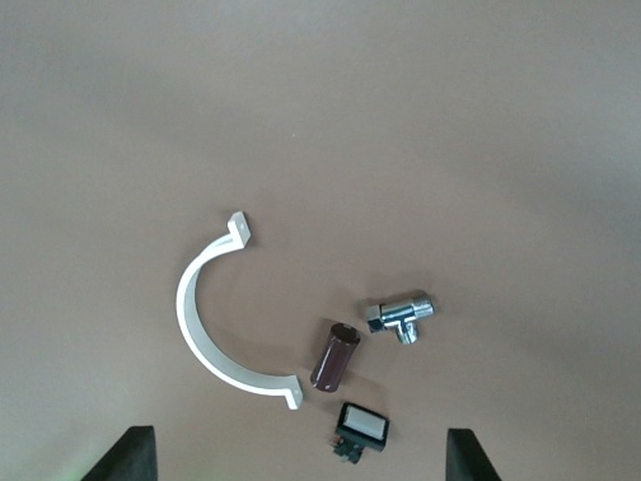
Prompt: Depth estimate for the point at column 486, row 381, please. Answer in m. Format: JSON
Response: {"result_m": 0.450}

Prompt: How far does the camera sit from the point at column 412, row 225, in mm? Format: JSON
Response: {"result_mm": 413}

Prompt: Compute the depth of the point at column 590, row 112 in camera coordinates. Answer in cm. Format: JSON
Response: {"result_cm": 35.8}

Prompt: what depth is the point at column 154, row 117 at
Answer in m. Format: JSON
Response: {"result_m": 0.427}

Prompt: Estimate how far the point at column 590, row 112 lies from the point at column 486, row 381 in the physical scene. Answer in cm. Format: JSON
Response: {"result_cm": 24.7}

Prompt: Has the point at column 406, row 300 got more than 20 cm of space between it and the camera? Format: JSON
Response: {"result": true}

